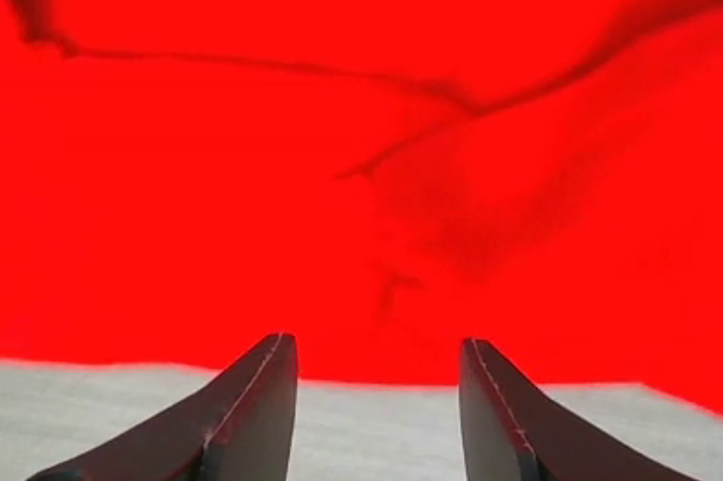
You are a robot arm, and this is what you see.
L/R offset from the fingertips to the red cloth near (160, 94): left 7.0 cm
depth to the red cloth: 22.9 cm
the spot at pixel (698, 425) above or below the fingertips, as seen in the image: below
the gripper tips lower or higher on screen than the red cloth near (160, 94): lower
